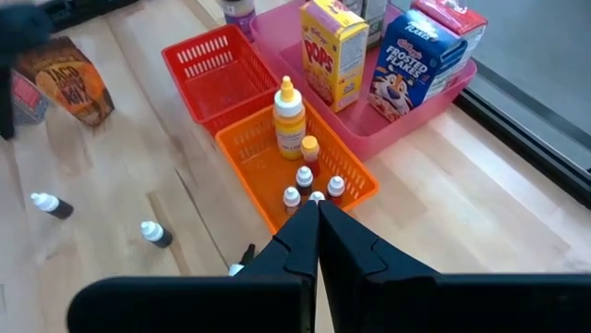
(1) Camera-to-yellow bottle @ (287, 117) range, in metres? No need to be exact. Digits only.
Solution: 0.31
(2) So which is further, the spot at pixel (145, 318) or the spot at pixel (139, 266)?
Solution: spot at pixel (139, 266)
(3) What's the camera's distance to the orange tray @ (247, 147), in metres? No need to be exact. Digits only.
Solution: 0.37
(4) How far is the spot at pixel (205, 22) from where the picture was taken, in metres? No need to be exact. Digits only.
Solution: 0.53
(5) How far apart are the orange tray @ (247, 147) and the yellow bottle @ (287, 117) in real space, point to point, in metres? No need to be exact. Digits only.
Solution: 0.08
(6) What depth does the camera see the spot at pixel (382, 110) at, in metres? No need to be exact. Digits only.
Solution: 0.39
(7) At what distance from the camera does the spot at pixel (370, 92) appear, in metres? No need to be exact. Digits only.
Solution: 0.40
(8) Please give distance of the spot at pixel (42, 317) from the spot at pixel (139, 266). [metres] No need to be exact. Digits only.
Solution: 0.10
